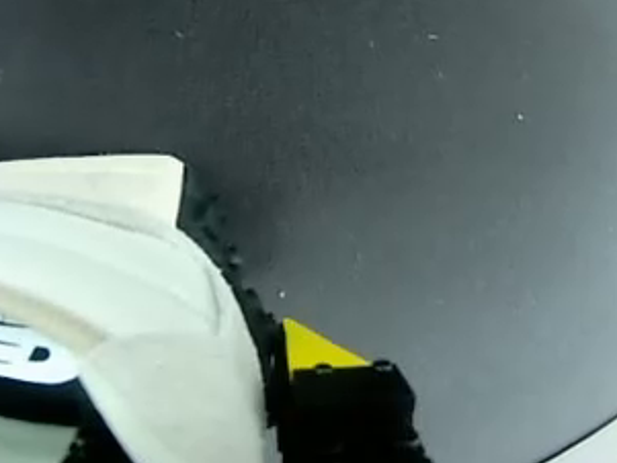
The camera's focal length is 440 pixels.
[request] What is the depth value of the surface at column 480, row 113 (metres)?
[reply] Approximately 0.17 metres.
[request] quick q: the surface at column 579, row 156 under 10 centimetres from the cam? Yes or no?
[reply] No.
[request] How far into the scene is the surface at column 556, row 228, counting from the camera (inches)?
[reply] Approximately 8 inches.
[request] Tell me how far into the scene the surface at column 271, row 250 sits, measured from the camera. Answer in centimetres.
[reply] Approximately 16 centimetres.
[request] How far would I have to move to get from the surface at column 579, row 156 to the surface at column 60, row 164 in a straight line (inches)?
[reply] Approximately 9 inches.
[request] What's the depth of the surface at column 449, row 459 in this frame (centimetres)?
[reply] Approximately 25 centimetres.
